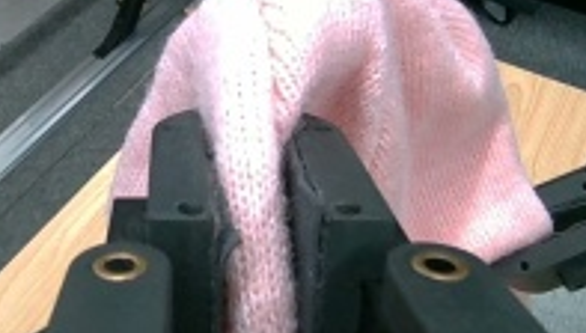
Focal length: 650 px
Is it the case that the spot at (84, 120) is closer to the camera than the spot at (197, 307)?
No.
Is it the case that the spot at (63, 156) is closer to the camera than the spot at (165, 13)?
Yes.
Is it the case that the spot at (102, 286) is closer to the camera than the spot at (367, 102)?
Yes.
How far apart are the spot at (102, 286) and the spot at (63, 156) in real space, point to point?
127.6 cm.
Distance of the spot at (346, 1) from camera < 19 cm?
Yes.
